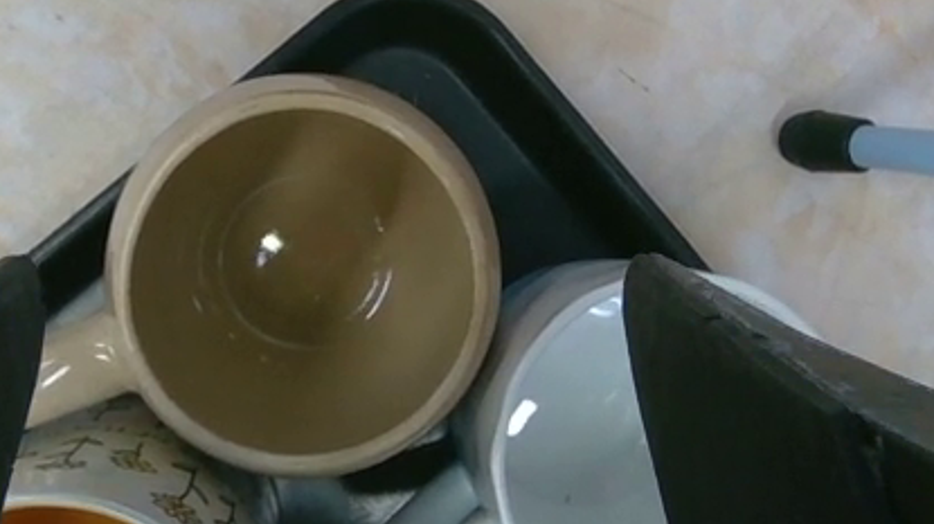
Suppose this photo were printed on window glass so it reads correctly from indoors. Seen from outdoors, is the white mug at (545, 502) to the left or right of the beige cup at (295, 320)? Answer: left
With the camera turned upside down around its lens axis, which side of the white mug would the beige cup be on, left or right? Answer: right
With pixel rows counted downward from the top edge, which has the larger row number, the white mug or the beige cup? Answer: the white mug
